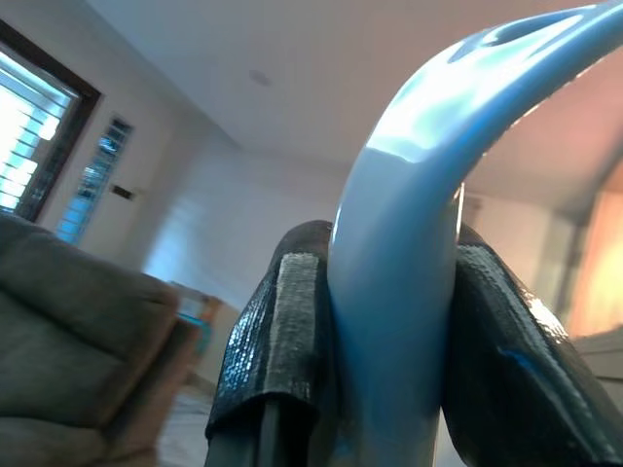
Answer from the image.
In this image, the depth of the spot at (415, 310) is roughly 2.4 inches.
In camera coordinates, the spot at (431, 424) has a depth of 2.8 inches.
The distance between the camera and the spot at (278, 287) comes out to 2.6 inches.
